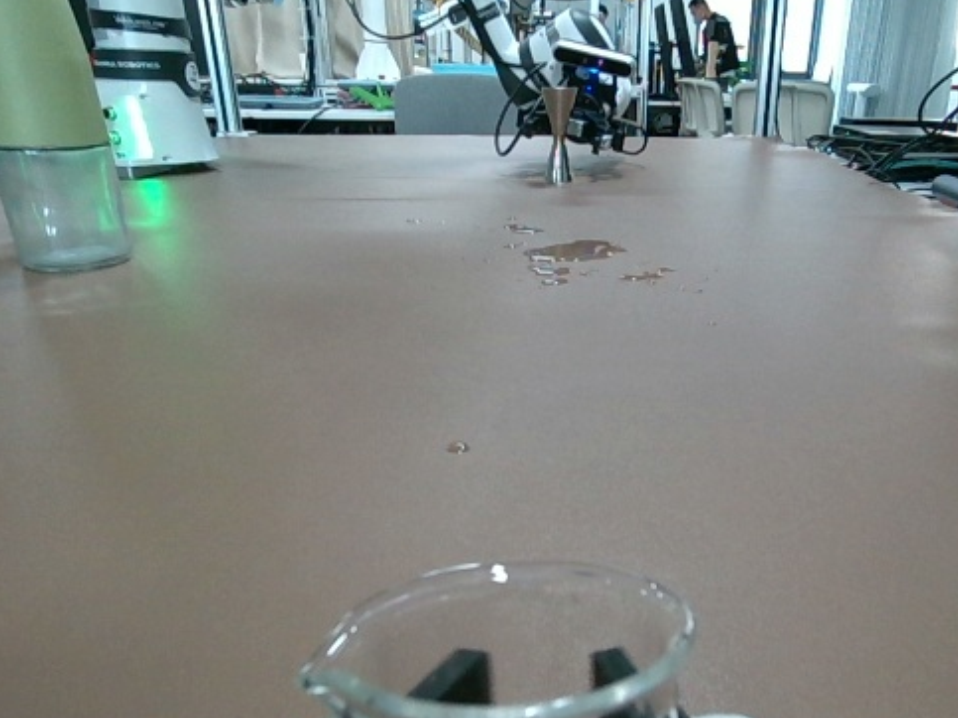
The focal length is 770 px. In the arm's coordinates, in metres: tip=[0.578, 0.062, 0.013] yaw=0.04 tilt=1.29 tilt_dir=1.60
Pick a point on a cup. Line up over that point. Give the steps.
Cup: at (576, 657)
Where the gripper would land: (544, 673)
Offset right in the image ≈ 0.006 m
Offset up in the image ≈ 0.001 m
Image right, in the arm's axes = (cos(yaw), sin(yaw)) = (cos(0.04), sin(0.04)) = (0.999, 0.040)
Image up, in the arm's axes = (-sin(yaw), cos(yaw)) = (-0.040, 0.999)
Move = offset right × image right + offset up × image up = 0.006 × (0.999, 0.040) + 0.001 × (-0.040, 0.999) = (0.006, 0.001) m
New position = tip + move = (0.578, 0.062) + (0.006, 0.001) = (0.584, 0.063) m
Length of the move = √(0.006² + 0.001²) = 0.006 m
Already lined up (within 0.02 m)? 0.006 < 0.02, so yes
